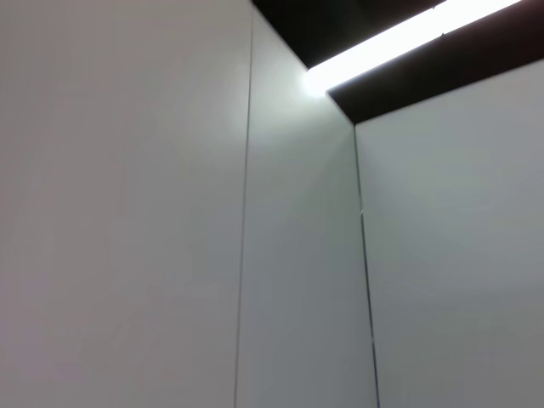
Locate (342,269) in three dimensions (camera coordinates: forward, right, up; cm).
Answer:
(84.8, 12.6, -10.3)

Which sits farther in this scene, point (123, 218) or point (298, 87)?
point (298, 87)

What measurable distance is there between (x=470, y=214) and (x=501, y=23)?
1.78 m

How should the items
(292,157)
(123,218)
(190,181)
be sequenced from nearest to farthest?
1. (123,218)
2. (190,181)
3. (292,157)

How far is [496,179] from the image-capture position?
0.86m

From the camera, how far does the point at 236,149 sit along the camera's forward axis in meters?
0.62

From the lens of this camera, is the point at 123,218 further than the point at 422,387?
No

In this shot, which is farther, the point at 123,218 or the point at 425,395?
the point at 425,395

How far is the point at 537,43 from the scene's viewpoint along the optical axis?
7.720 ft

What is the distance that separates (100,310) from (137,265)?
0.06 meters

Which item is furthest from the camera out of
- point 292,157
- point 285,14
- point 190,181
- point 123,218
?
point 285,14

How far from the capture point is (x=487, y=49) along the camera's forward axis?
2.43 metres

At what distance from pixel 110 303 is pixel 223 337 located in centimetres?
16.1

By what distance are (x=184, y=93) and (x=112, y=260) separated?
0.662 feet

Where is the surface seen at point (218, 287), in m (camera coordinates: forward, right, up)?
(0.561, -0.052, -0.088)

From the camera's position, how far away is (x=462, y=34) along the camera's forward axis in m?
2.38

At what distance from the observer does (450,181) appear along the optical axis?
900 mm

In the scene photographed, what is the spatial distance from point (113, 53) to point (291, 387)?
17.23 inches

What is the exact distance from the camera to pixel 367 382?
2.712ft

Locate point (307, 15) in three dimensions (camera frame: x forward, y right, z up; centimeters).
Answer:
(246.0, 19.3, 90.1)

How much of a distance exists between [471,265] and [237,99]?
0.47 meters

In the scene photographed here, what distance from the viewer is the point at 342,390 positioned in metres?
0.75

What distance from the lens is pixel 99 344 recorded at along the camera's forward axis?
41.3 centimetres
